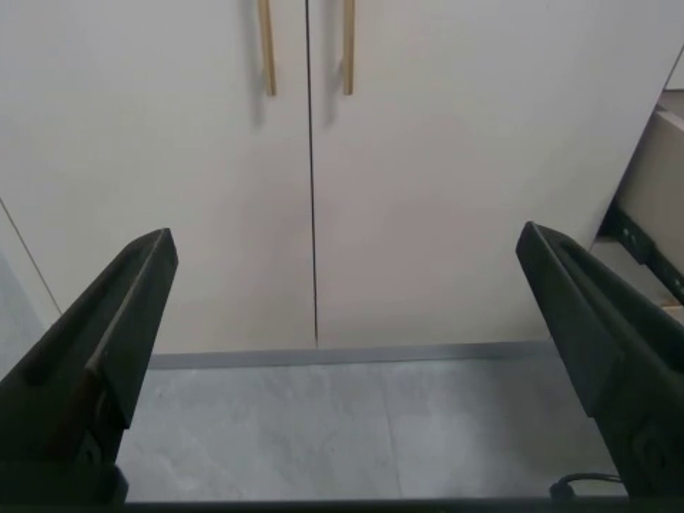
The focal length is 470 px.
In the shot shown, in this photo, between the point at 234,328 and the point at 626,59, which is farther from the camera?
the point at 234,328

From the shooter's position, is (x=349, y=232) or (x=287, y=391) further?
(x=287, y=391)

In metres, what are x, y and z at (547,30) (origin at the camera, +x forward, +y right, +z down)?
(0.494, 0.215, -0.236)

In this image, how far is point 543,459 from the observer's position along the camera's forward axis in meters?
0.777

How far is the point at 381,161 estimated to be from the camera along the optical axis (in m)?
0.581

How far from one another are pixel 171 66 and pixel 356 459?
0.650 metres

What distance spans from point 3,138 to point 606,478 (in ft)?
3.226

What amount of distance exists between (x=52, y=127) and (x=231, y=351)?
1.451 ft

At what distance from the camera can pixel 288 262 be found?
67.7 centimetres

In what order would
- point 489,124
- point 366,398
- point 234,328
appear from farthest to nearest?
point 366,398, point 234,328, point 489,124

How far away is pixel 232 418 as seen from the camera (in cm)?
82.0

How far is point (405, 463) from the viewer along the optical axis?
0.767 metres

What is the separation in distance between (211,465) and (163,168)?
0.499m

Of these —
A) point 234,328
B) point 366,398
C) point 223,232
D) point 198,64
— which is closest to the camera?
point 198,64

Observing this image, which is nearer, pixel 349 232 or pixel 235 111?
pixel 235 111

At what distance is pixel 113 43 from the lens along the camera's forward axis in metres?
0.465

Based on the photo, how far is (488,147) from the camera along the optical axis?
1.898 ft

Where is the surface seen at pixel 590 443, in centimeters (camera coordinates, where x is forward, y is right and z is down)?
(79.7, 42.2, 32.0)

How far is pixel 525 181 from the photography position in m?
0.614

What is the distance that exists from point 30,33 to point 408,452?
0.780 metres

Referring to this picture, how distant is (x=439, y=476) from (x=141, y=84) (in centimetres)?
71.4

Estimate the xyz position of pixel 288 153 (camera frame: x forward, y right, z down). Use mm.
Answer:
(564, -66, -125)

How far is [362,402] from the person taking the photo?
85.1 cm
